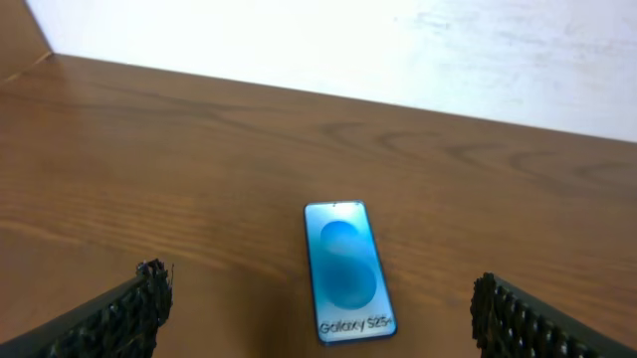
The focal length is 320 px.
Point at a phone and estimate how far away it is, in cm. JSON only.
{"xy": [352, 303], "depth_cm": 30.8}
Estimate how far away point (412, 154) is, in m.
0.481
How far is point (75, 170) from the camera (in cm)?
40.2
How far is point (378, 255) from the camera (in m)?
0.349
